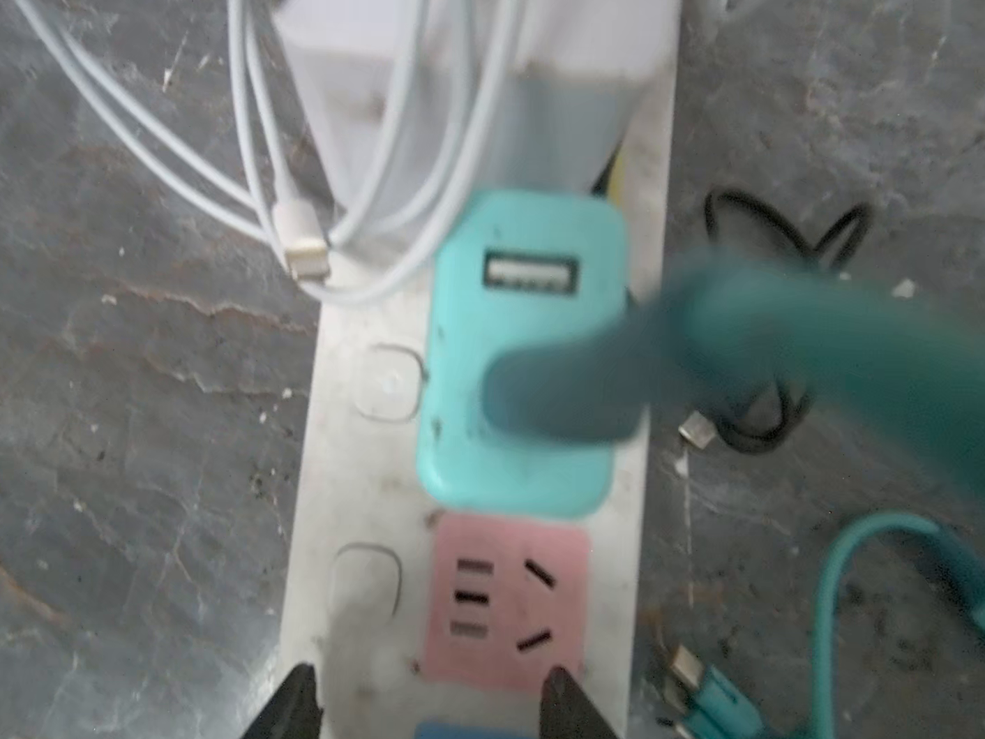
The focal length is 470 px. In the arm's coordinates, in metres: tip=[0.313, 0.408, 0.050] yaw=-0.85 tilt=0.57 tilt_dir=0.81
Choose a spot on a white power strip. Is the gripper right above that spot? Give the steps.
White power strip: at (360, 560)
Going straight down, the gripper lands at: (427, 671)
Offset right in the picture ≈ -0.015 m
Offset up in the picture ≈ 0.021 m
Picture right, in the arm's axes = (cos(yaw), sin(yaw)) = (cos(-0.85), sin(-0.85)) = (0.660, -0.751)
Picture up, in the arm's axes = (-sin(yaw), cos(yaw)) = (0.751, 0.660)
Move = offset right · picture right + offset up · picture up = -0.015 · (0.660, -0.751) + 0.021 · (0.751, 0.660) = (0.006, 0.025) m
New position = tip + move = (0.313, 0.408) + (0.006, 0.025) = (0.319, 0.433) m
Distance to move = √(0.006² + 0.025²) = 0.026 m
Lined up (within 0.02 m)? 0.026 ≥ 0.02, so no
